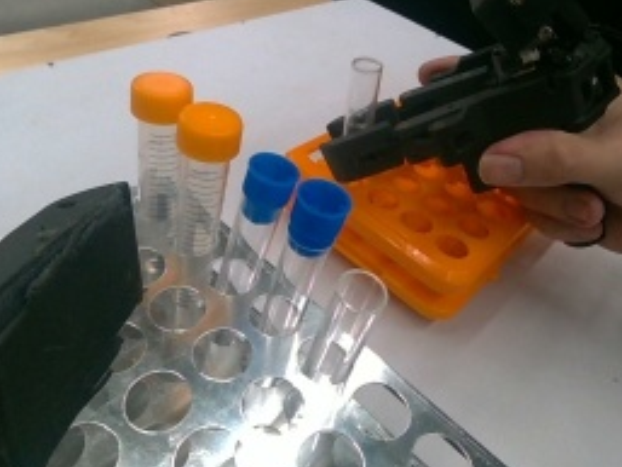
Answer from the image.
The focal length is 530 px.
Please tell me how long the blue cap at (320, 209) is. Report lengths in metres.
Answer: 0.02
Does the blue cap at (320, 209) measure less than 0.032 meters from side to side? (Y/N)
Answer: Y
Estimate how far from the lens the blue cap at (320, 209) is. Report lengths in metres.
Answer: 0.15
